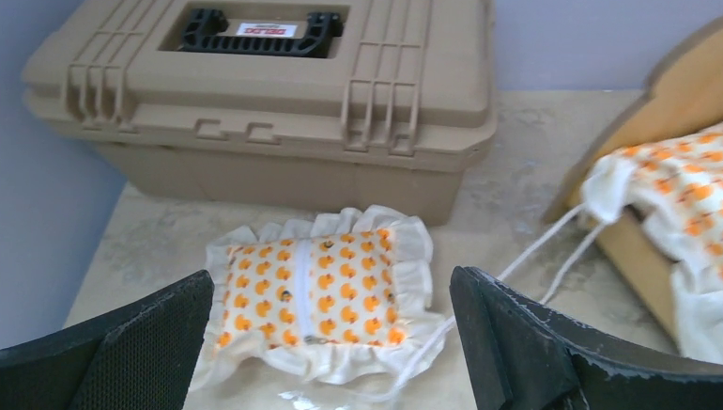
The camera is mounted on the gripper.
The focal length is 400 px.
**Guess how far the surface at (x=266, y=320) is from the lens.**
0.391 meters

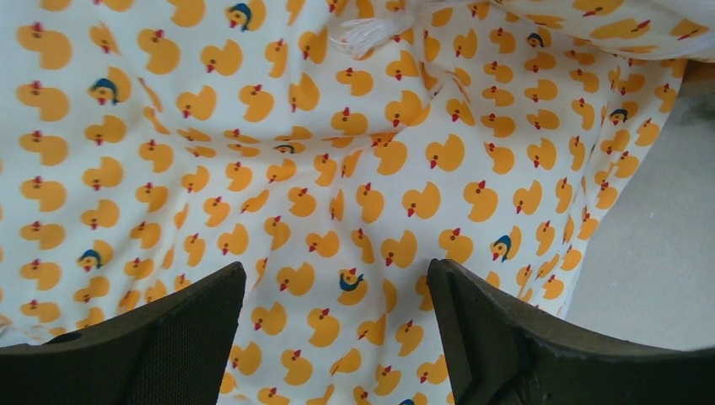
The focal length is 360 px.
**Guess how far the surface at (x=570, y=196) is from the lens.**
0.170 meters

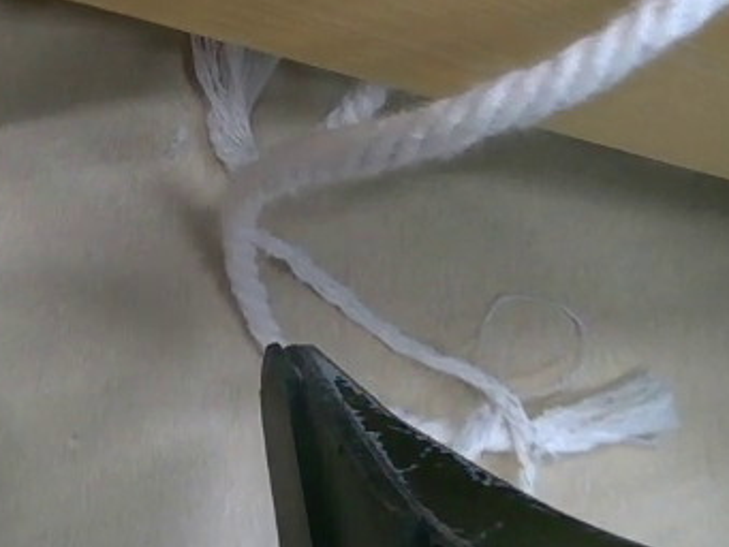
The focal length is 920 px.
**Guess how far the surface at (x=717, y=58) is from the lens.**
0.131 meters

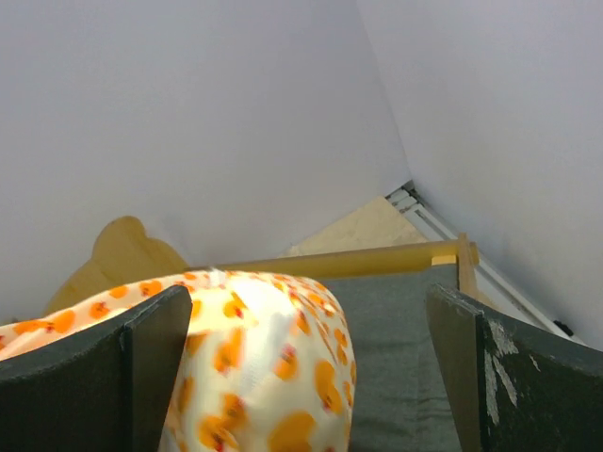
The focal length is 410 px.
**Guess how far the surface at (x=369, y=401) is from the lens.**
0.450 meters

